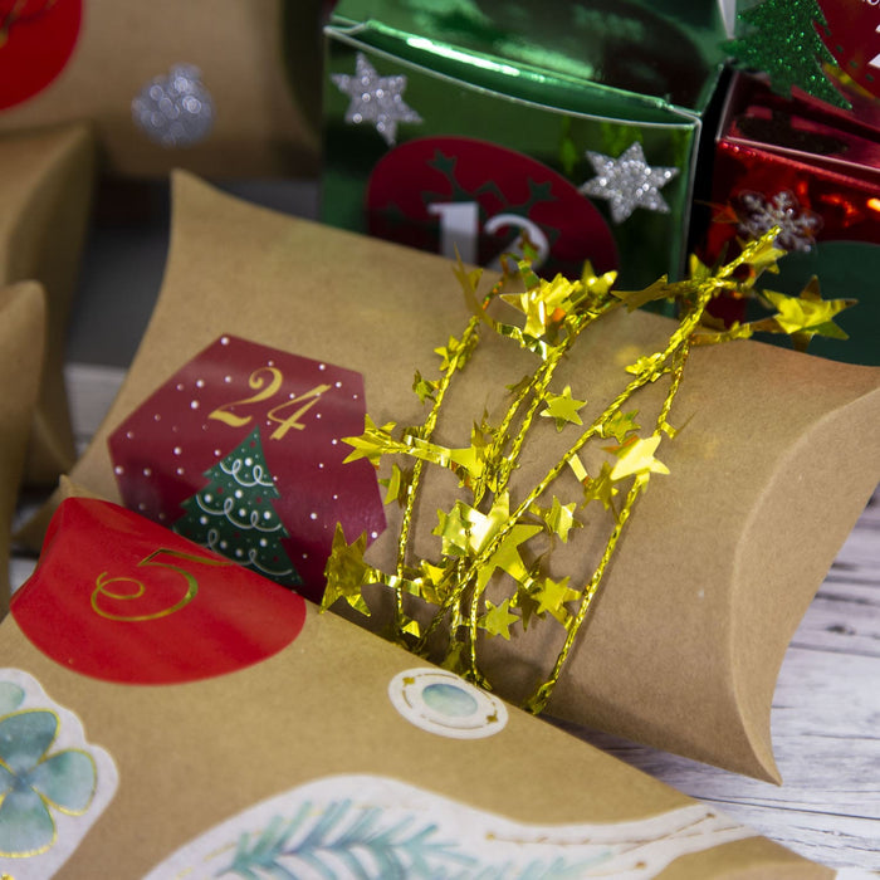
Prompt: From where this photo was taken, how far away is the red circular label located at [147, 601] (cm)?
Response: 23.2 cm

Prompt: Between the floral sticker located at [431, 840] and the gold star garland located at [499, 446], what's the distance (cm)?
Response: 6.4 cm

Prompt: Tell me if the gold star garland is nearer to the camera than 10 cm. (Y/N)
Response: N

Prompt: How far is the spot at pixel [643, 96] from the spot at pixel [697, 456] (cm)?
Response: 7.5 cm

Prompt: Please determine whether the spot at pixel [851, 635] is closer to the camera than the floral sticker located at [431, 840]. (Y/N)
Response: N

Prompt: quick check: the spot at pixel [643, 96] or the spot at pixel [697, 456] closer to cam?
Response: The spot at pixel [697, 456]

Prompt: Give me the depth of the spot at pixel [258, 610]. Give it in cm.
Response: 23.3 cm

